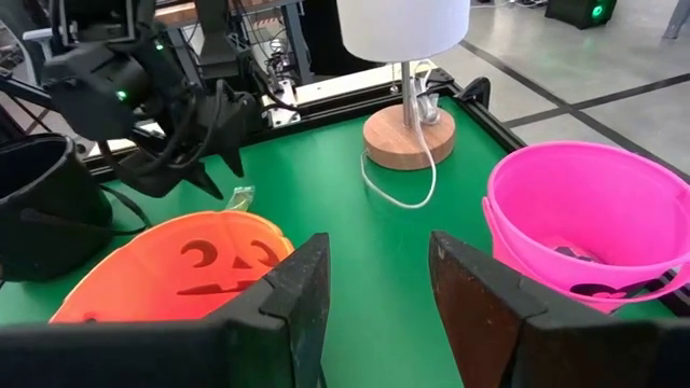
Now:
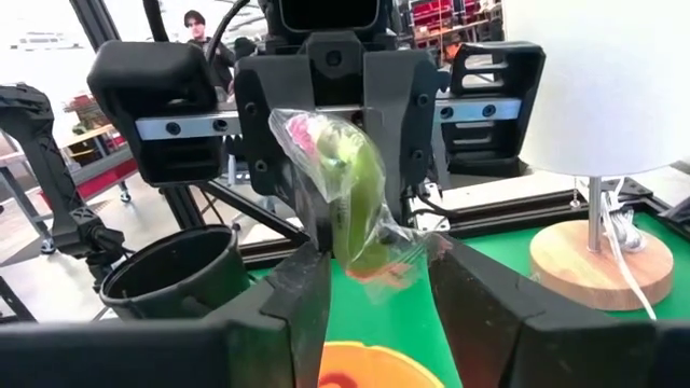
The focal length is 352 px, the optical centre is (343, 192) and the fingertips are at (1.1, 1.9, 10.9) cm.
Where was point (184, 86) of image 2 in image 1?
out of view
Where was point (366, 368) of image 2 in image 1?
[218, 229]
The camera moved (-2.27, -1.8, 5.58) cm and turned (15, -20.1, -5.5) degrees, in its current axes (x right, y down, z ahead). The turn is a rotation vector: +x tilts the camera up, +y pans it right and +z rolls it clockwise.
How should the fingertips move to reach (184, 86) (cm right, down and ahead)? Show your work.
Same point in image 1: out of view, so can't triangulate
Estimated depth ≈ 14.4 cm
Right of the camera = (x - centre x) * depth / focal length = (184 - 343) * 14.4 / 352 = -6.5 cm
Down from the camera = (y - centre y) * depth / focal length = (86 - 192) * 14.4 / 352 = -4.3 cm
Offset = (right, down, depth) - fingertips = (-6.5, -4.3, 14.4) - (1.1, 1.9, 10.9) = (-7.6, -6.2, 3.5) cm
Would the fingertips close on that exact spot? no
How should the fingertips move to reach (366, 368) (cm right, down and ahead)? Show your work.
Same point in image 1: (218, 229)
Lens distortion: small
Corrected for the turn = (218, 229) rotated by (-15, 20.1, 5.5) degrees = (336, 316)
Disparity in y = 316 - 368 = -52 px
Pixels from centre = 316 - 192 = 124 px
Depth = (focal length * move down - pixels from centre * move ahead) / disparity = (352 * (-1.8) - 124 * 5.58) / (-52) = (-633.6 - 691.92) / (-52) = -1325.52 / (-52) = 25.5 cm
Right of the camera = (x - centre x) * depth / focal length = (366 - 343) * 25.5 / 352 = 1.7 cm
Down from the camera = (y - centre y) * depth / focal length = (368 - 192) * 25.5 / 352 = 12.8 cm
Offset = (right, down, depth) - fingertips = (1.7, 12.8, 25.5) - (1.1, 1.9, 10.9) = (0.6, 10.9, 14.6) cm
Would the fingertips close on that exact spot? no
